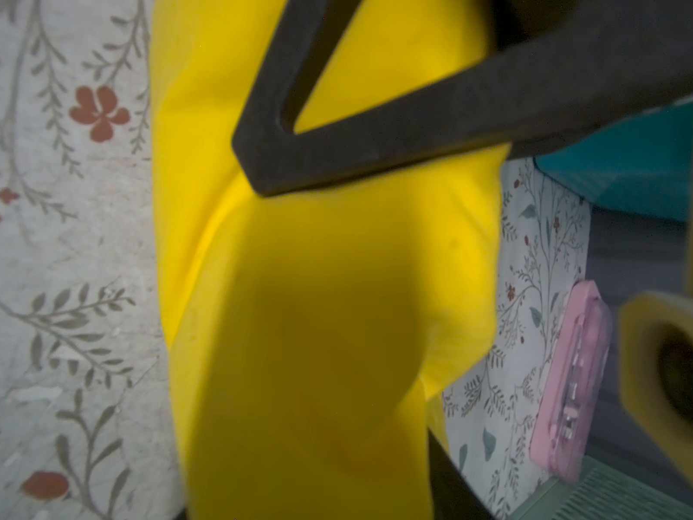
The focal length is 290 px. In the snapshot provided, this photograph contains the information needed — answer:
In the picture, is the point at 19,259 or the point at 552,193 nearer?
the point at 19,259

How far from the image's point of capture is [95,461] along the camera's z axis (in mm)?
91

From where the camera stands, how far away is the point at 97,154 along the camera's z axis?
0.281ft

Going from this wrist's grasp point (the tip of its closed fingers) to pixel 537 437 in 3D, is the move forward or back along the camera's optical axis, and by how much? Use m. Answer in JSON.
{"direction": "forward", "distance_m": 0.203}

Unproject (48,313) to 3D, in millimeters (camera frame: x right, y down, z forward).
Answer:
(-86, 15, 82)

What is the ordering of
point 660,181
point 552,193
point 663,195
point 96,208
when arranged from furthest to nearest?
point 552,193 > point 663,195 > point 660,181 > point 96,208

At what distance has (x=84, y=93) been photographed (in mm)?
83

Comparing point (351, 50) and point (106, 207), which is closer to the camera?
point (351, 50)

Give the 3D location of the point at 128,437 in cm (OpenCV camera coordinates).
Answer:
(-7.2, 5.5, 9.5)

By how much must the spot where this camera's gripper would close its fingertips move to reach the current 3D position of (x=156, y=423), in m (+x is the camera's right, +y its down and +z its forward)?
(-0.064, 0.003, 0.003)

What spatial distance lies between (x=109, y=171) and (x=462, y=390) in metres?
0.236

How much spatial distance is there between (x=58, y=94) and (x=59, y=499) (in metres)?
0.112

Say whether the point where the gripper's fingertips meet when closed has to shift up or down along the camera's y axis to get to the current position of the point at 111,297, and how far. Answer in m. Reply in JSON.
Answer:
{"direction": "up", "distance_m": 0.038}

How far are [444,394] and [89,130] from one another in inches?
8.83

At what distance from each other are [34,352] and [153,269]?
1.42 inches

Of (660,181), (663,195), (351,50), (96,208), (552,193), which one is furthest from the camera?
(552,193)

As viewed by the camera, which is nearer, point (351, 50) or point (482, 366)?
point (351, 50)

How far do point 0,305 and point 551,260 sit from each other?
37.6 centimetres

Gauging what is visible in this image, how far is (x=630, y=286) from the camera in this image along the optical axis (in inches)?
13.97

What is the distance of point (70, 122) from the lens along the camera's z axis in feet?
0.269

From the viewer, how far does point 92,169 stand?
8.5 cm

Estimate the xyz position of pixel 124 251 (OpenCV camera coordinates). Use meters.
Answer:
(-0.071, -0.003, 0.091)

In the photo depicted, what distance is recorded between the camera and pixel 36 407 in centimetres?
8.2

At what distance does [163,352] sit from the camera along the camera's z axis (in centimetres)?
9.9

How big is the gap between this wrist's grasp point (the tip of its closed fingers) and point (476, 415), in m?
0.184

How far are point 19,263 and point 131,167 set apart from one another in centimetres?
3.8

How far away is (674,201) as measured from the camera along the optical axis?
0.223m
